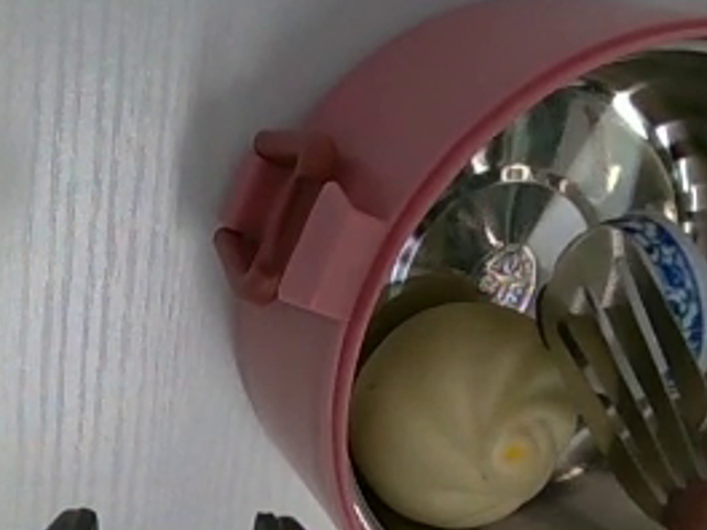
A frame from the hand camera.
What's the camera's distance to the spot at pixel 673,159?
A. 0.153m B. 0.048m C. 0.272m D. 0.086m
C
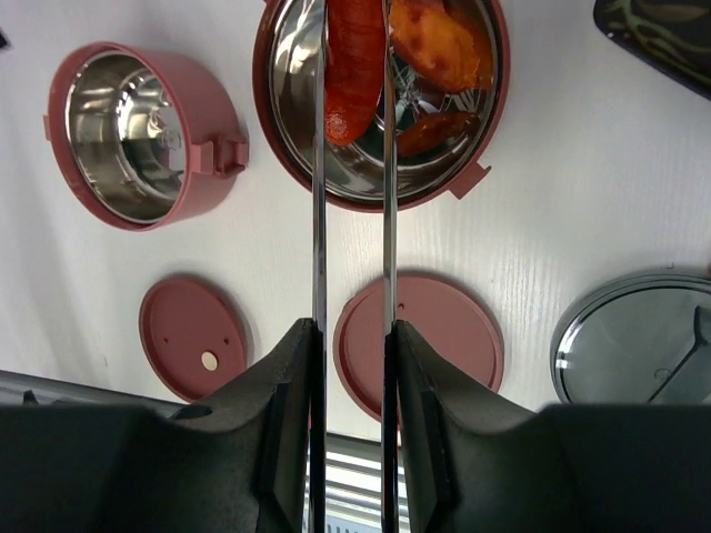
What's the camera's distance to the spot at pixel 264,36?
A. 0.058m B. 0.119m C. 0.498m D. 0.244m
D
